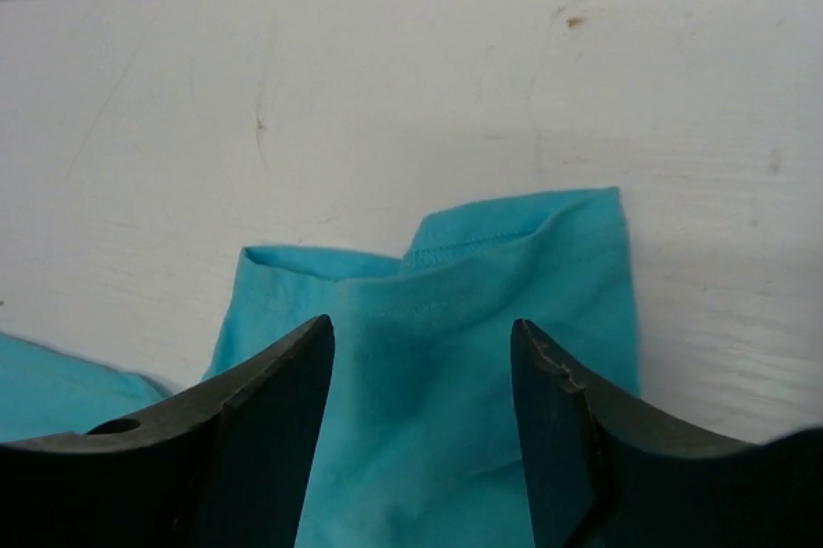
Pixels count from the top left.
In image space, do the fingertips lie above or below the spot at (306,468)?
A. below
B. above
B

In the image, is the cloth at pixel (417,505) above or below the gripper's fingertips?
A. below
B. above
A

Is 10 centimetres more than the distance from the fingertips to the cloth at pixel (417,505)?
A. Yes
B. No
A

